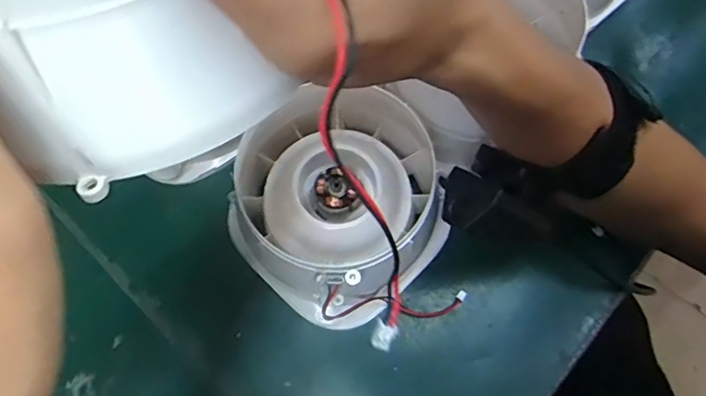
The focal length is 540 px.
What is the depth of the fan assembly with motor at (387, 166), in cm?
35.9
